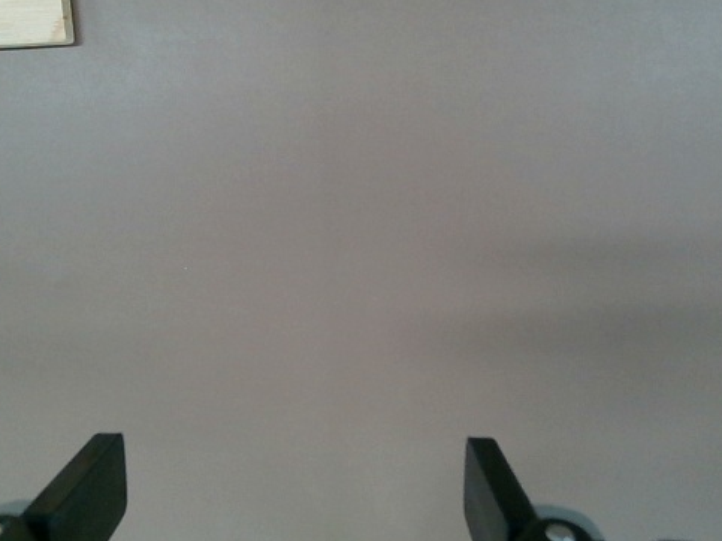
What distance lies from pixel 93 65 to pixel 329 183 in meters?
0.251

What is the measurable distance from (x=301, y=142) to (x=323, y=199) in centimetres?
5.9

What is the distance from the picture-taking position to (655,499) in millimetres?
652

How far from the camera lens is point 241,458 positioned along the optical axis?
638mm

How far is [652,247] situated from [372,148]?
0.959 feet

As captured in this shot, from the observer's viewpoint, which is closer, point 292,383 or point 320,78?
point 320,78

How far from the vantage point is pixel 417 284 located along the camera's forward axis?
586mm

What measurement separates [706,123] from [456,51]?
0.246 meters

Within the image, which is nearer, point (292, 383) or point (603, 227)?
point (603, 227)

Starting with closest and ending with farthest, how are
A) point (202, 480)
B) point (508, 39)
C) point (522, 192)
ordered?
point (508, 39) < point (522, 192) < point (202, 480)

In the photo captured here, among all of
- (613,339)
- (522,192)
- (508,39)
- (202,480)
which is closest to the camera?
(508,39)

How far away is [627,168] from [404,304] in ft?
0.825

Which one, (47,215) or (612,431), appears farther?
(612,431)

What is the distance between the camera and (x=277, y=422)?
62.7cm

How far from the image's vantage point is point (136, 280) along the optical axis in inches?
23.02

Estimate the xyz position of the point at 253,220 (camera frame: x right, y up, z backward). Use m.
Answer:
(-0.107, 0.050, -0.568)

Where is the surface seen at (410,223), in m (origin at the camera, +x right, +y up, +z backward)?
(0.048, 0.047, -0.570)

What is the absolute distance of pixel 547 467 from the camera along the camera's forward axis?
0.641 meters

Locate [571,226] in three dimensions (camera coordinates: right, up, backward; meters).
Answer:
(0.206, 0.044, -0.571)

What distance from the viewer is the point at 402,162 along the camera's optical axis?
55.4 centimetres

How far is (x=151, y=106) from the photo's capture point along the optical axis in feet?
1.766

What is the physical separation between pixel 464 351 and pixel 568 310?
0.113 m

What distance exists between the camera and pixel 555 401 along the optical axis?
62.1cm
